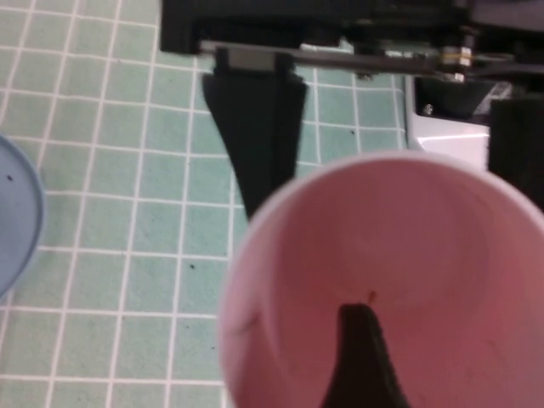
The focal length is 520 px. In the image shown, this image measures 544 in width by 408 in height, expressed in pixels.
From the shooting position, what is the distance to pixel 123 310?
386mm

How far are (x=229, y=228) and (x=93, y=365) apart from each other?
146mm

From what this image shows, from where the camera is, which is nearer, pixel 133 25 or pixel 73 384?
pixel 73 384

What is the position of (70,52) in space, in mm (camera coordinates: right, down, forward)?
(-187, -147, 482)

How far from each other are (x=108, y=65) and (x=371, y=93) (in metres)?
0.254

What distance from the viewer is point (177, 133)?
0.466 meters

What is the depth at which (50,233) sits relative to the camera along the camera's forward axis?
0.403 m

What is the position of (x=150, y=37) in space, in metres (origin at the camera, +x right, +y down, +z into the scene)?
(-0.120, -0.169, 0.510)

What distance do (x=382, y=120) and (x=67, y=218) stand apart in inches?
11.74

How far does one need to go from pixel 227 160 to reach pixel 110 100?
0.385 feet

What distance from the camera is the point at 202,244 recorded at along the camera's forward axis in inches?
16.60

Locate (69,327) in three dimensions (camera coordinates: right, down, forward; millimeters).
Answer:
(-146, 84, 373)

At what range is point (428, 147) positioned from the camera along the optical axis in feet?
1.540

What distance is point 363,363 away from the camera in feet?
0.282

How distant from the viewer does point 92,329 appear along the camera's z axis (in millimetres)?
376

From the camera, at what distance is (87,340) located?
372 millimetres

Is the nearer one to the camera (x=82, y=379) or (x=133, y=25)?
(x=82, y=379)

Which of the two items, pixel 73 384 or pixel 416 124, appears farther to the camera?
pixel 416 124

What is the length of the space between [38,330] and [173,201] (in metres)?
0.140

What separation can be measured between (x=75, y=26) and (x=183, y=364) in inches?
13.18

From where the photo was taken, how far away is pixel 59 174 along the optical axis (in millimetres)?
426
